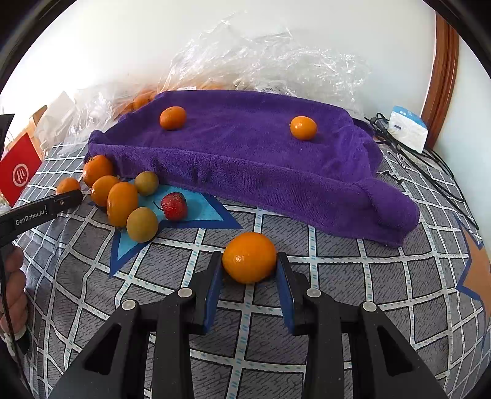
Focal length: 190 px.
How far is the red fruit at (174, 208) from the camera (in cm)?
14.6
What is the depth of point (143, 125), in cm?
25.0
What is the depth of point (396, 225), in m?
0.115
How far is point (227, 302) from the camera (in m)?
0.106
